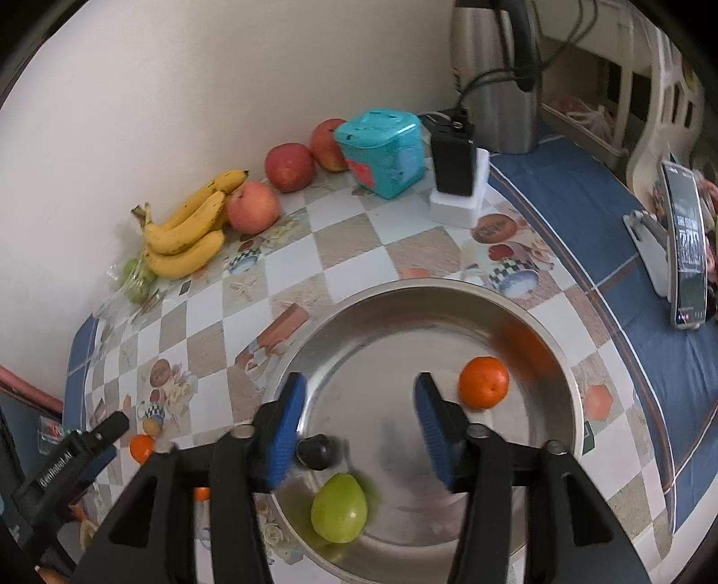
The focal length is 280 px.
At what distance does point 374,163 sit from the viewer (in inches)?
10.31

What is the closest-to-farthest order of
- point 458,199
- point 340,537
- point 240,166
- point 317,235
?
point 340,537 → point 458,199 → point 317,235 → point 240,166

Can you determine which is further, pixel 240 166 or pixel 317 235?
pixel 240 166

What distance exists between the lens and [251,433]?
0.074 m

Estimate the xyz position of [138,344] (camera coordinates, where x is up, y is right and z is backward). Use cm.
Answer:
(-5.6, -34.9, -33.6)

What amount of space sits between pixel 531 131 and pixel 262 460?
1.458 ft

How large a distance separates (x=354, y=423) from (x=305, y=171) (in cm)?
32.3

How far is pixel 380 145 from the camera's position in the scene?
238mm

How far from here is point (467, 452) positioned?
0.065 m

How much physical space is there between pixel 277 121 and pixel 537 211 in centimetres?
39.1

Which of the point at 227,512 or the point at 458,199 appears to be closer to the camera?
the point at 227,512

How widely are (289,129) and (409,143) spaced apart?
0.229 m

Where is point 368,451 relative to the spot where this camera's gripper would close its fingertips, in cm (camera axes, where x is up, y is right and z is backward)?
(-7.3, 0.7, -6.2)

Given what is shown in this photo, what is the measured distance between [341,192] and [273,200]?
0.089 metres

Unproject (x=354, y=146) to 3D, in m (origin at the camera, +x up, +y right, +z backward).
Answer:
(0.169, -0.003, -0.251)

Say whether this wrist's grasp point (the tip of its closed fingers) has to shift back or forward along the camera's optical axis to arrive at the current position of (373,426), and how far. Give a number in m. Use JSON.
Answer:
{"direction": "forward", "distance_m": 0.070}

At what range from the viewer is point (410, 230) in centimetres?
27.4

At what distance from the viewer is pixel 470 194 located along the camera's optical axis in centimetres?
23.2

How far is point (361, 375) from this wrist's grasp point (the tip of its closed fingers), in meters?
0.092

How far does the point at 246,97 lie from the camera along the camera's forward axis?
0.303 m

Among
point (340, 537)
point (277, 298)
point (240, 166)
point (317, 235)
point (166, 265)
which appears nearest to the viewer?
point (340, 537)

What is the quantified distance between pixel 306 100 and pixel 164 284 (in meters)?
0.381

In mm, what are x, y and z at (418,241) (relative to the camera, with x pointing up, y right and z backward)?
(67, 60, -265)

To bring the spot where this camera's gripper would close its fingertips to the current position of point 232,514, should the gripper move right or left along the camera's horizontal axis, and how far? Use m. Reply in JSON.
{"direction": "left", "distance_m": 0.029}

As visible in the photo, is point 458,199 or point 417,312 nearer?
point 417,312

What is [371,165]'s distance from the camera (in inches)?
10.45

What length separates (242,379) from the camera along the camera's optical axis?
0.829 feet
